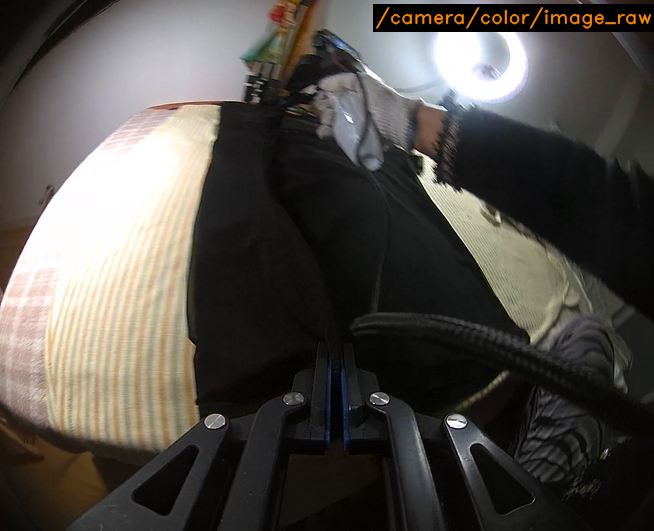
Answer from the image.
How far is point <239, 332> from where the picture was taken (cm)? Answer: Roughly 14.7 centimeters
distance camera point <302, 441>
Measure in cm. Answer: Roughly 6.2 centimeters
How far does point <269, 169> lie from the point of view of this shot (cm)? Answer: Roughly 25.2 centimeters
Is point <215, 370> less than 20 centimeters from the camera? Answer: Yes
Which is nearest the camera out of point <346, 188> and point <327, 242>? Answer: Point <327, 242>
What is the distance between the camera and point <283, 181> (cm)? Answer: Roughly 25.1 centimeters
